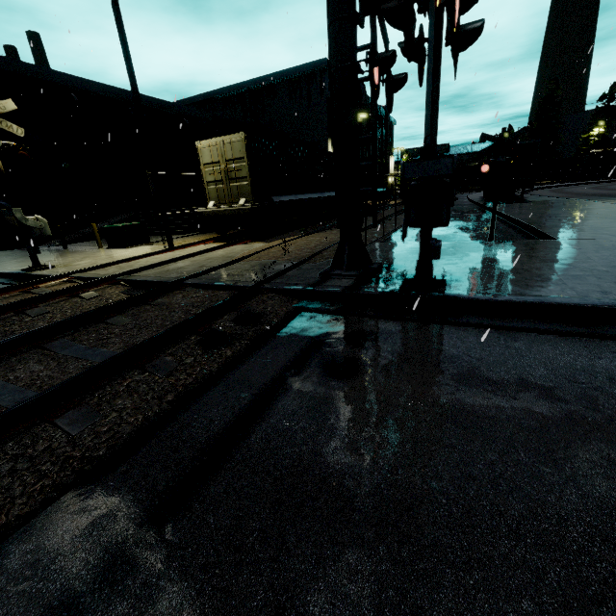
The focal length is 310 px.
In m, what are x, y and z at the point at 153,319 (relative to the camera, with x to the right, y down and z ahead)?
(-2.64, 0.19, 5.25)

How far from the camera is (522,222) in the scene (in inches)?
465

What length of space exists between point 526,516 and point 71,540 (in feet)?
9.06

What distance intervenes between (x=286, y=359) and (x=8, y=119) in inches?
1049

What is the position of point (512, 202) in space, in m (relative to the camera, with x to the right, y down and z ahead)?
(14.23, -7.33, 21.42)

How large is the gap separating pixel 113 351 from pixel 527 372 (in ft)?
16.4

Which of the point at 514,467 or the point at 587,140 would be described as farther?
the point at 587,140

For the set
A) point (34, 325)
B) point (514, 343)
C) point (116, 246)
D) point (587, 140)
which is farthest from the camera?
point (587, 140)

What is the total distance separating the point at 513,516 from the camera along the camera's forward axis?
182 cm

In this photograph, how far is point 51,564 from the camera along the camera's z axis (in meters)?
1.78

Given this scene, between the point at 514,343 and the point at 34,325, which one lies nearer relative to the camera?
the point at 514,343

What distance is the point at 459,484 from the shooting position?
2043 millimetres

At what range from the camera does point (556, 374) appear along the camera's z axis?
3072mm

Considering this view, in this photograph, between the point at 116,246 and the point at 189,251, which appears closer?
the point at 189,251

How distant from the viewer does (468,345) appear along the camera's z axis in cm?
378

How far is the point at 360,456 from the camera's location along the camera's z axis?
2.32 m

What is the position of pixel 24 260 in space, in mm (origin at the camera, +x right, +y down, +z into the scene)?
(-12173, -2046, 13227)

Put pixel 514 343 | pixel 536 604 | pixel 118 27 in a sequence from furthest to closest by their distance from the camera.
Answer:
pixel 118 27, pixel 514 343, pixel 536 604

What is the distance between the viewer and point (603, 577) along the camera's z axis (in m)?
1.52

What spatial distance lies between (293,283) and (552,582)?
5.10 meters

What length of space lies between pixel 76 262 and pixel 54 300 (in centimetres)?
548

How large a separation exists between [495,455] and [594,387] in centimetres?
147

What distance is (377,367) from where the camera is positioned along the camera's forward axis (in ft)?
11.4
